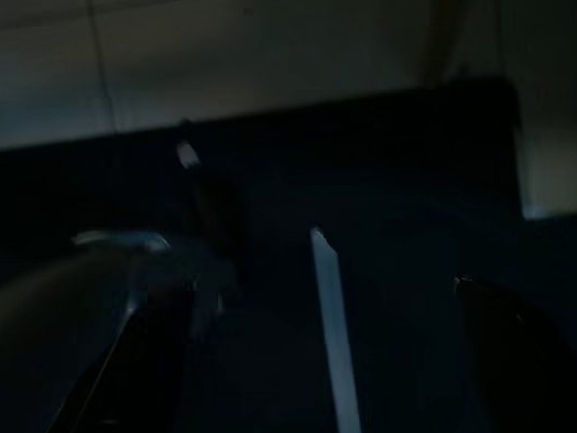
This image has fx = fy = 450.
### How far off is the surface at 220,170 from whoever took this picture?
Approx. 24.2 in

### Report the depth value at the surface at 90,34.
Approx. 25.5 in

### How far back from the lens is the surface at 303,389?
Approx. 24.0 in

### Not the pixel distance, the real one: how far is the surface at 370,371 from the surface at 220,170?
Approx. 13.5 in

